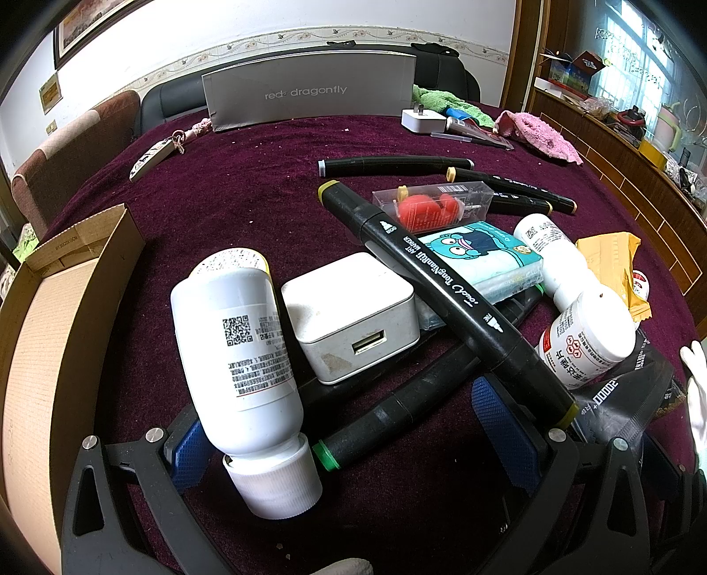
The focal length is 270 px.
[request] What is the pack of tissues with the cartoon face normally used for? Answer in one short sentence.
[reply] It is normally used for wiping things such as the nose, face or hands.
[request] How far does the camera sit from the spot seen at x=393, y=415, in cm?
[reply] 9.3 cm
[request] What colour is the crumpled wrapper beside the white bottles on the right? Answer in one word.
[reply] Yellow
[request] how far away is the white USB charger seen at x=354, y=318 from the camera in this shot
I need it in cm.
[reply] 8.9 cm
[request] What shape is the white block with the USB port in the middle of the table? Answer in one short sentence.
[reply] It is a squarish block with rounded corners.
